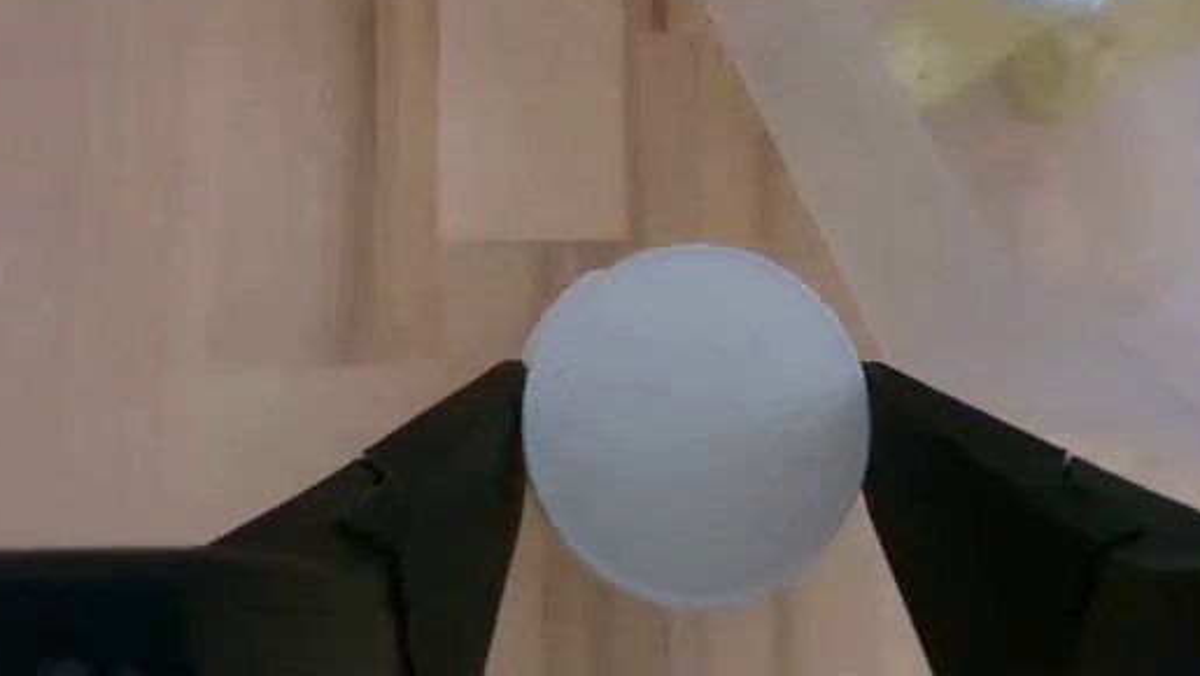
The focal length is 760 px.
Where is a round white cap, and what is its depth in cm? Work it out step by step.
Location: (697, 432)
Endpoints: (695, 245), (695, 607)
Span in the image = 607 - 245 = 362 px
Physical span: about 4.7 cm
Distance from the camera = focal length * physical span / span in the image = 760 * 4.7 / 362 = 9.9 cm
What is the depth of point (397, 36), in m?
0.17
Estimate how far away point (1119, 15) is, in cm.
15.6
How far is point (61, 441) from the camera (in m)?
0.14
